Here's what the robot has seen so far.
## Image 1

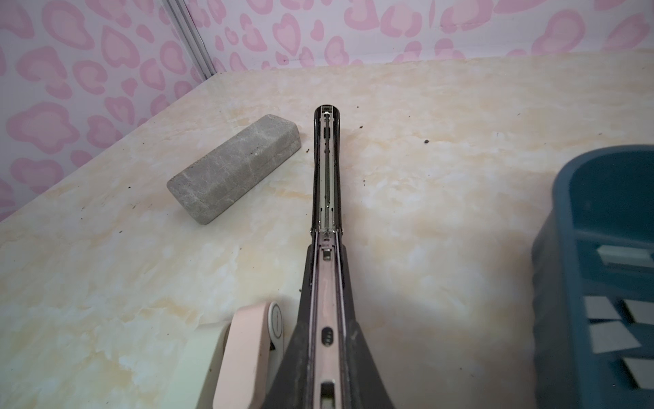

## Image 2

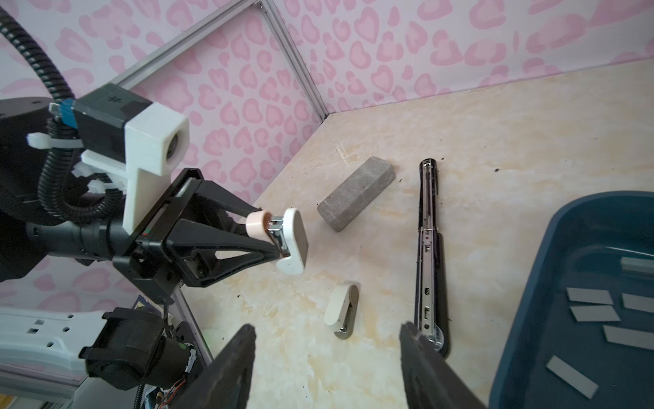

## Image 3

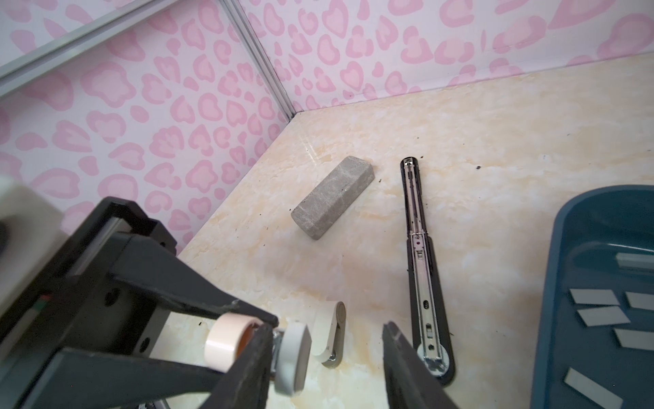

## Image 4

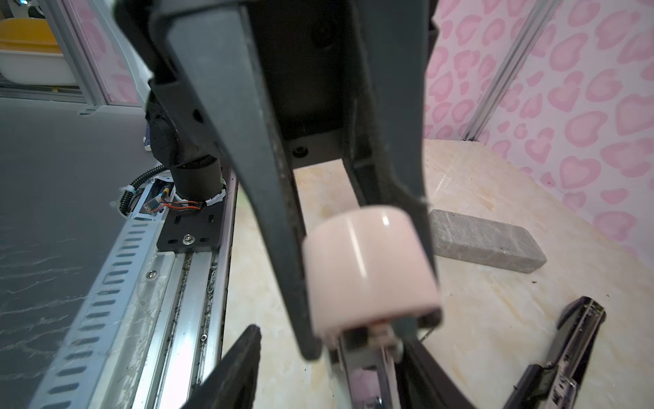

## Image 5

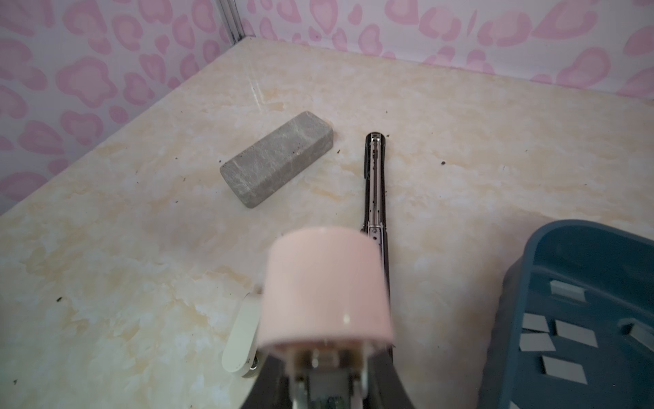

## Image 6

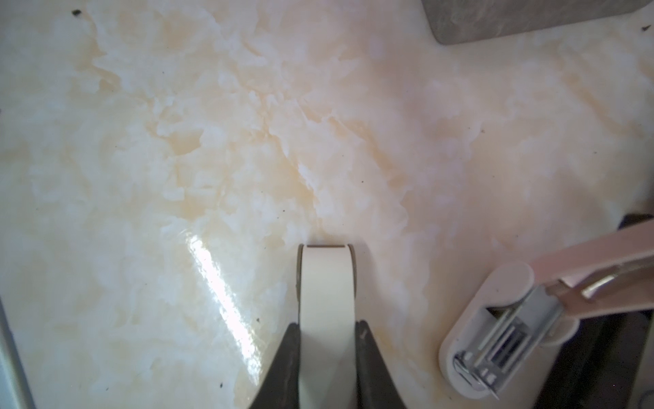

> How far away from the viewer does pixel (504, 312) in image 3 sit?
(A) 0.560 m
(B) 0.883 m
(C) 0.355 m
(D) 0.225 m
D
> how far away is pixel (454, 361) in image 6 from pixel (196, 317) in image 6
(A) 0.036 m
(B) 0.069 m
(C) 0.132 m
C
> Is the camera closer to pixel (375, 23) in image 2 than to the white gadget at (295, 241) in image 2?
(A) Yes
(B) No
B
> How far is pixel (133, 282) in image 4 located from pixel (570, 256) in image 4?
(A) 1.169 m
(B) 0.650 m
B
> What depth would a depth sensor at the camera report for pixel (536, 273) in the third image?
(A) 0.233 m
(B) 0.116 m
A
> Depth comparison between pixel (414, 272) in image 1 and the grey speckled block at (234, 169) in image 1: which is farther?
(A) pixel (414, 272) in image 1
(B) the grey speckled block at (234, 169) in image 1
B
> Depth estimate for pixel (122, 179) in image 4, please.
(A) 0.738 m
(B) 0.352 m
B
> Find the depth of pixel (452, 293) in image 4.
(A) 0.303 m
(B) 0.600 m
A
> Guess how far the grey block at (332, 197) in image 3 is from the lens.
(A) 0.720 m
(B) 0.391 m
B
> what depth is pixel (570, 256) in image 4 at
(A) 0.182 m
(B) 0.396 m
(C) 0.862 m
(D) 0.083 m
B
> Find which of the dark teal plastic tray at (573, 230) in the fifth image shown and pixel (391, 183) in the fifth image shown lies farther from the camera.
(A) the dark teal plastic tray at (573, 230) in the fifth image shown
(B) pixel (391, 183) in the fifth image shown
B
